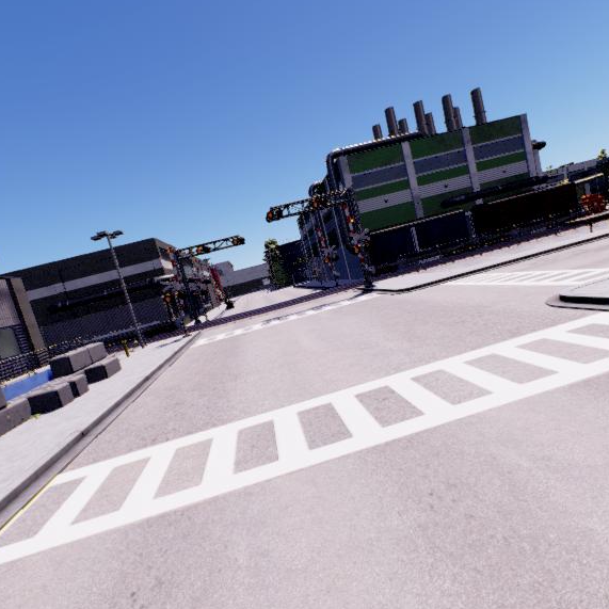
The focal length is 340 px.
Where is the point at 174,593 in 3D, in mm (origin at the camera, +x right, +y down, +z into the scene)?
(-1465, 3255, 3708)

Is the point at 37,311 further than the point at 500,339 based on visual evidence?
Yes

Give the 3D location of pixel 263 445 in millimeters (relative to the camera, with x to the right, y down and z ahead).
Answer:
(-809, 2804, 6673)

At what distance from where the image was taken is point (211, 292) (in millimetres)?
77735

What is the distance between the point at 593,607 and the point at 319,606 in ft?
7.37

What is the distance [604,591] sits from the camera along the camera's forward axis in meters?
2.78

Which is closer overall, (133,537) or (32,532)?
(133,537)

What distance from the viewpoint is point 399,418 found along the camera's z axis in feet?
21.1

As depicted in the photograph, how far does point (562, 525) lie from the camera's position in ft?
11.3

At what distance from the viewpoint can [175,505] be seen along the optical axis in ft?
17.7

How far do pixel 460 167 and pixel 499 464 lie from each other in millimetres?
46967

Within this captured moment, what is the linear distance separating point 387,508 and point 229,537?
2.09m

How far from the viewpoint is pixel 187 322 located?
44848 millimetres

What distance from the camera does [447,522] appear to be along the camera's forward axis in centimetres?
382

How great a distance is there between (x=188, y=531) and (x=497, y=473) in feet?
14.0

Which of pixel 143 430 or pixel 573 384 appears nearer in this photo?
pixel 573 384

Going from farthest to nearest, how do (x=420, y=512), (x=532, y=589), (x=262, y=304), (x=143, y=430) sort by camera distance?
(x=262, y=304)
(x=143, y=430)
(x=420, y=512)
(x=532, y=589)

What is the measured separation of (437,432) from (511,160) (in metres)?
50.4

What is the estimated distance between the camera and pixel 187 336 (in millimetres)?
28607

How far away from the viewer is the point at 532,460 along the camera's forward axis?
447 cm

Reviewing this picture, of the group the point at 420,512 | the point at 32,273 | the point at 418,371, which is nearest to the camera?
the point at 420,512

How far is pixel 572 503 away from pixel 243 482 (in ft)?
14.4

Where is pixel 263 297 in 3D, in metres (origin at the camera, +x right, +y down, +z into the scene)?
(-8.79, -1.47, 73.36)
